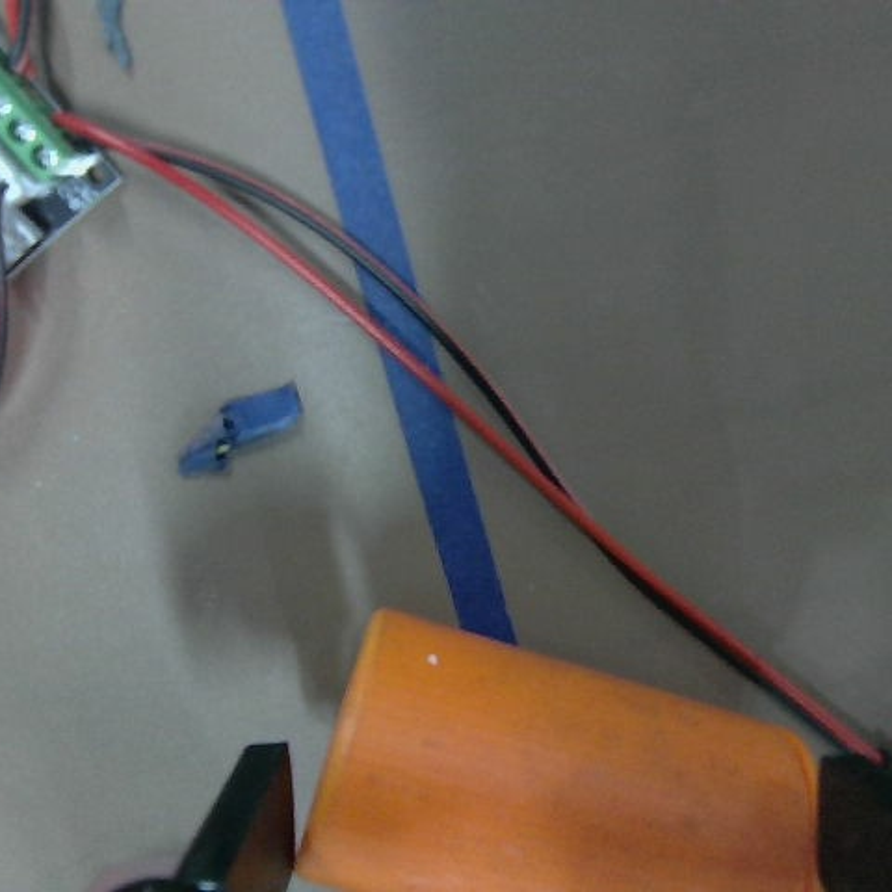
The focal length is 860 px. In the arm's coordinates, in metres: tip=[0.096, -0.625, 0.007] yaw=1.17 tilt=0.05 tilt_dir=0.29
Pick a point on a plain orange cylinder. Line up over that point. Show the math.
Plain orange cylinder: pixel (550, 762)
Going straight down, the gripper lands at: (547, 758)
Error right in the image ~ -0.001 m
Error up in the image ~ 0.014 m
Image right, in the arm's axes = (cos(yaw), sin(yaw)) = (cos(1.17), sin(1.17)) = (0.390, 0.921)
Image up, in the arm's axes = (-sin(yaw), cos(yaw)) = (-0.921, 0.390)
Move = error right * image right + error up * image up = -0.001 * (0.390, 0.921) + 0.014 * (-0.921, 0.390) = (-0.013, 0.005) m
New position = tip + move = (0.096, -0.625) + (-0.013, 0.005) = (0.083, -0.620) m
Length of the move = sqrt((-0.013)**2 + 0.005**2) = 0.014 m
Already lined up (within 0.02 m)? 0.014 < 0.02, so yes
